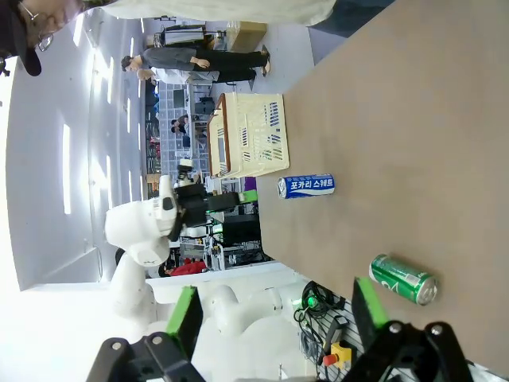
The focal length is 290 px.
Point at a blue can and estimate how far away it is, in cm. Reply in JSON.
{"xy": [306, 186], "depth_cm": 65.7}
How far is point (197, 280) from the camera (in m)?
2.013
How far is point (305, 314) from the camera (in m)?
1.001
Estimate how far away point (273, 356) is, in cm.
205.3
